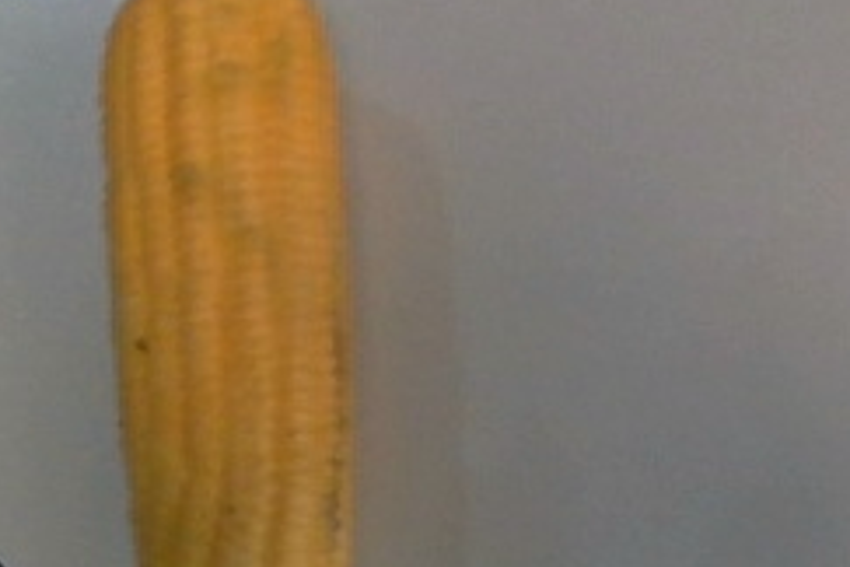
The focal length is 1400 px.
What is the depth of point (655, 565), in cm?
30.5
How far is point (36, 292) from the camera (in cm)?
32.8
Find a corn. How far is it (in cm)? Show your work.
Location: (222, 152)
Edge pixels: (113, 338), (347, 323)
Size in pixels = √((347 − 113)² + (338 − 323)²) = 234 px
True size ≈ 4.7 cm
Distance from the camera = focal length × true size ÷ size in pixels = 1400 × 4.7 ÷ 234 = 28.1 cm
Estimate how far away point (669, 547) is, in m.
0.306
